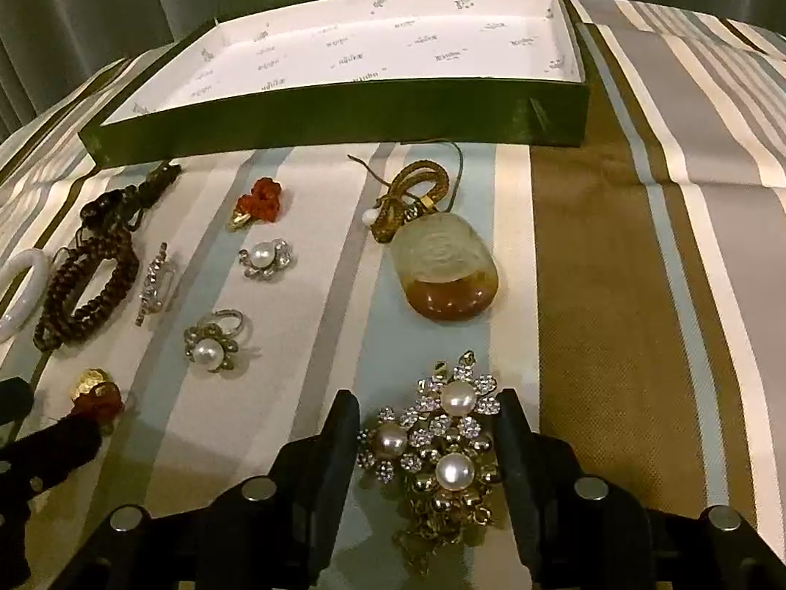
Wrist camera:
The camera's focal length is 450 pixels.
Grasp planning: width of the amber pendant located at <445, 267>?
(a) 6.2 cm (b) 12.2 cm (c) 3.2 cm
(c)

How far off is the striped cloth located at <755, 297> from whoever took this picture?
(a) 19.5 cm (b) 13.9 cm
(b)

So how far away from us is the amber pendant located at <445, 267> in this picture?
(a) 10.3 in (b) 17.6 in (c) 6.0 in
(c)

